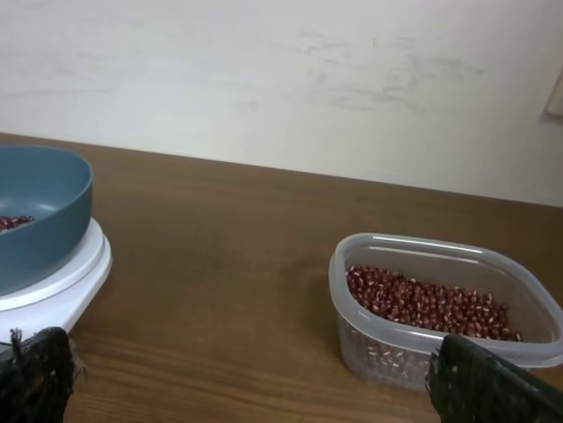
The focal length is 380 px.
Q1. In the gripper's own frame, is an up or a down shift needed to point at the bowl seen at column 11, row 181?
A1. down

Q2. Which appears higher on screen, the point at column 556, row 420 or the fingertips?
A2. the fingertips

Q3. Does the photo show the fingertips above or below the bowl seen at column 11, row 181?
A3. below

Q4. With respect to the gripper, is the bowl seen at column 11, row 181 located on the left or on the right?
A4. left

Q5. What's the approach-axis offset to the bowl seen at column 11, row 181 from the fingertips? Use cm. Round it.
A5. around 27 cm

